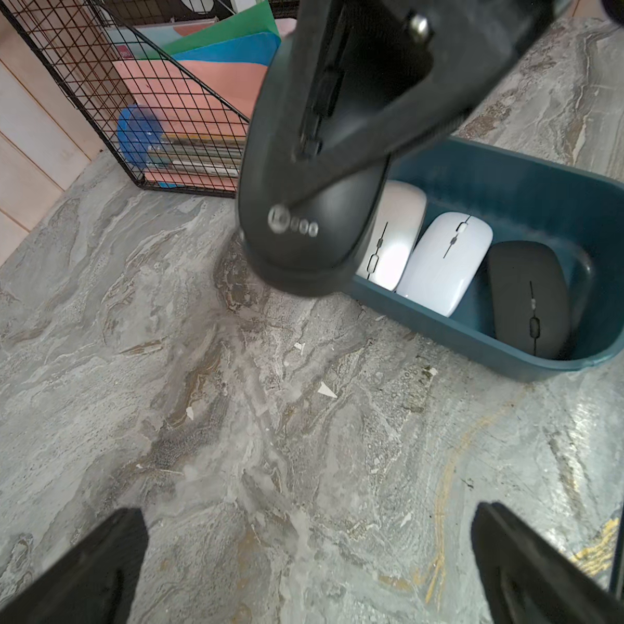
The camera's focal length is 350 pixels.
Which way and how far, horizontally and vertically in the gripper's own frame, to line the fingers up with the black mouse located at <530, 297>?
Right: 18.0 cm, down: 2.5 cm.
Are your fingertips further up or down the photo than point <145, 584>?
Up.
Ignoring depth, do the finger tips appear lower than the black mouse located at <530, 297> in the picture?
Yes.
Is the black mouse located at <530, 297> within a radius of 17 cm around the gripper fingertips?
No.
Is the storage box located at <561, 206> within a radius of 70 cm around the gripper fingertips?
Yes.
